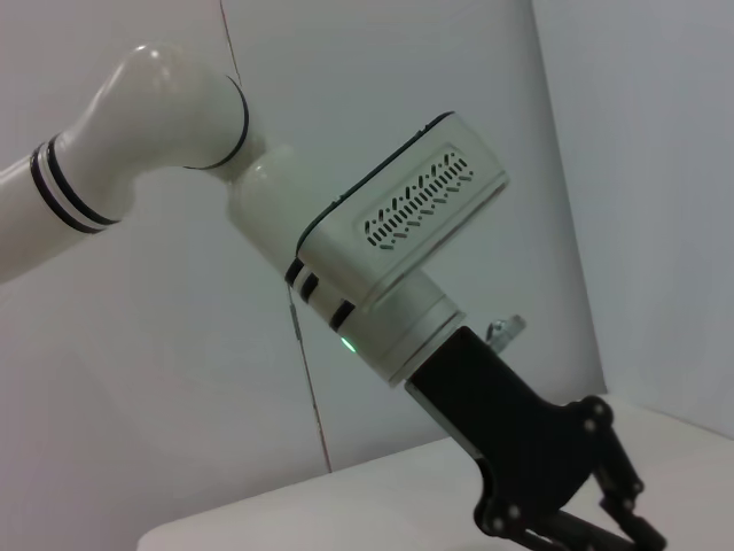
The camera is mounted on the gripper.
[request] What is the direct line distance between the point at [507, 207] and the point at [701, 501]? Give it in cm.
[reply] roughly 39.2 centimetres
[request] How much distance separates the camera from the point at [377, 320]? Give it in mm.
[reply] roughly 367 millimetres
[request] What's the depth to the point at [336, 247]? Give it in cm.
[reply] roughly 32.7 centimetres
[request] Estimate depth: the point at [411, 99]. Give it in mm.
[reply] roughly 807 millimetres
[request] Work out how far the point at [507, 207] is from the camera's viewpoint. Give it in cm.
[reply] roughly 84.6 centimetres
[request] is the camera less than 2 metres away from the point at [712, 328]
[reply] yep
